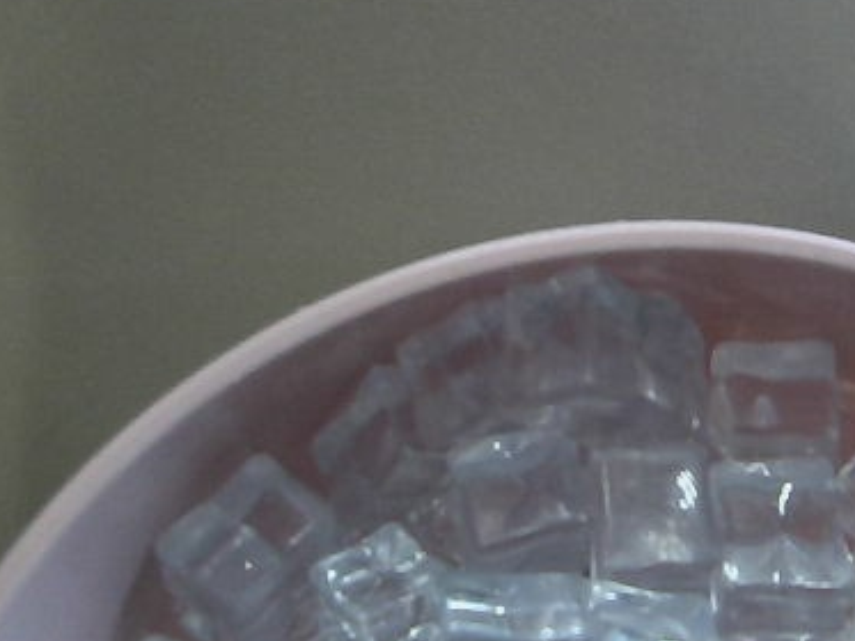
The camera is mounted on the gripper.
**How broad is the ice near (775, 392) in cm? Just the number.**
2.3

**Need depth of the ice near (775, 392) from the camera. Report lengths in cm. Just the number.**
18.4

